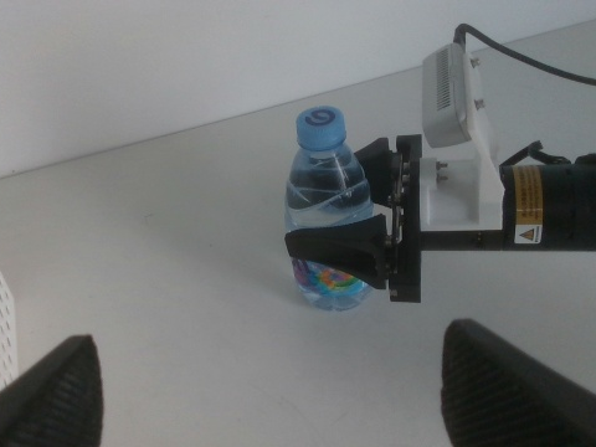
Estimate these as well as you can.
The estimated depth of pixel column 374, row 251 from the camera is 36.6 centimeters.
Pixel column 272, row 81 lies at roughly 64.8 centimeters from the camera.
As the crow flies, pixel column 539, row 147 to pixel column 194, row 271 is 29.1 centimeters.
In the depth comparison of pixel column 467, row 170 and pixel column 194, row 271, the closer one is pixel column 467, row 170.
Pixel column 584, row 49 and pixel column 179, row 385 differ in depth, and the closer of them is pixel column 179, row 385.
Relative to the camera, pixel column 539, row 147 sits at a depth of 37.8 centimeters.
